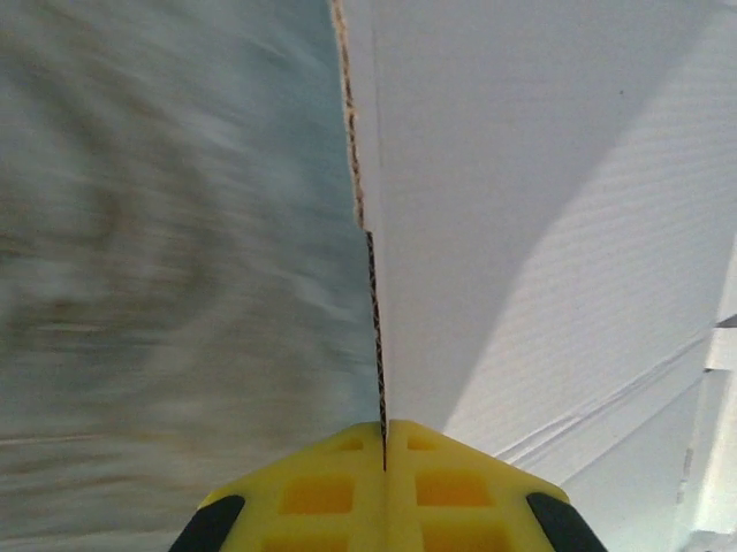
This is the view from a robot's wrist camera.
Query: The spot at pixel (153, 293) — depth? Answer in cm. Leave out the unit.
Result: 7.3
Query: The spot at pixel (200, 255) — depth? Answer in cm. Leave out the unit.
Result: 7.5
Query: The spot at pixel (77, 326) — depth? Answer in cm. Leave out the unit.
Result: 6.8
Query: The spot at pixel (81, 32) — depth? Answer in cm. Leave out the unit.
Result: 6.0
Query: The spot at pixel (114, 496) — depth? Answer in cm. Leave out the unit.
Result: 7.7
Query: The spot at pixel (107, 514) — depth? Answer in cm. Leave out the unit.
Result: 7.7
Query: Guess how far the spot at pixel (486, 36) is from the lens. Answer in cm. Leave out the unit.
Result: 9.9
